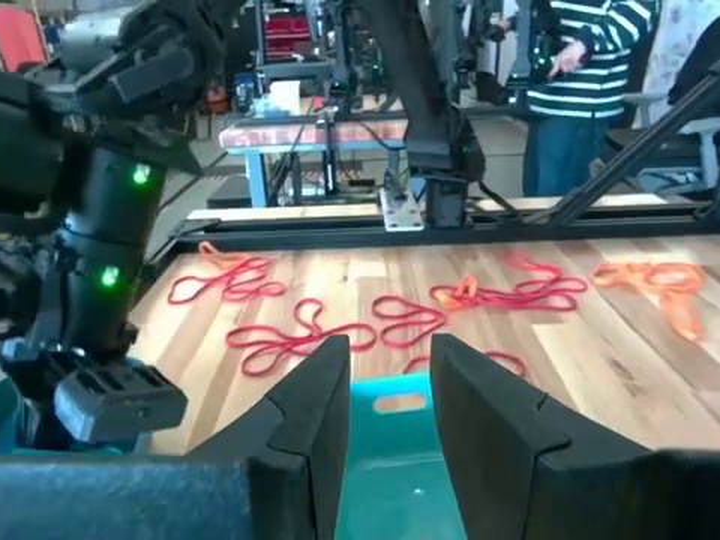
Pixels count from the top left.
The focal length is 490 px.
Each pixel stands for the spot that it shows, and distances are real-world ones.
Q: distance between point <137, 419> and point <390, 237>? My estimate is 449 millimetres.
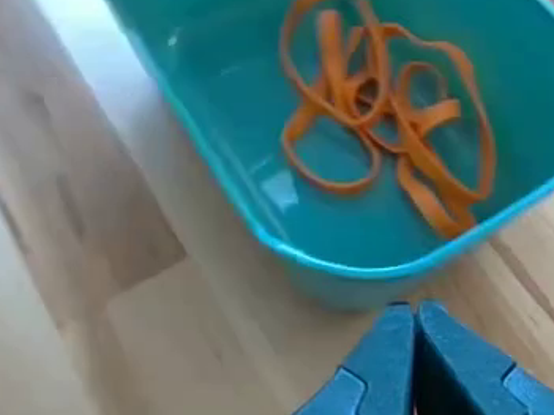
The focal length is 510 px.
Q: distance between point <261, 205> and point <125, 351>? My estimate is 61 millimetres.
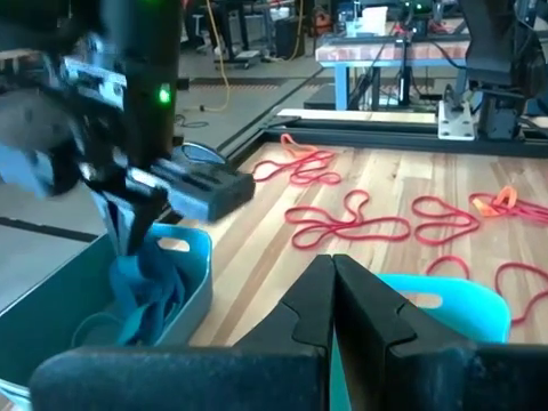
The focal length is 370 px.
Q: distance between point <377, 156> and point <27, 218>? My estimate is 2438 millimetres.
